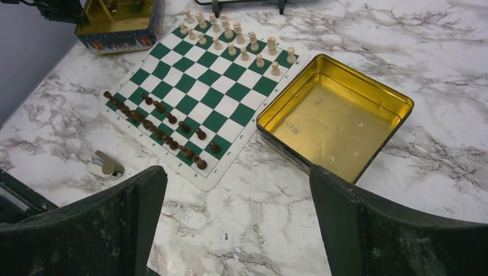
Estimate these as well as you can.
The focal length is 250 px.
Is the board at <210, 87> positioned to the left or right of the gripper in this frame? Reply in plain English.
Left!
Check: the dark pawn at <185, 129> lies to the left of the end effector?
Yes.
I need the approach-axis distance from the fingertips to the dark pawn at <185, 129>. Reply in plain English.
0.230 m along the approach axis.
In gripper-forward terms, how far away is the board from the tips? Reply in plain English.
Still 0.318 m.
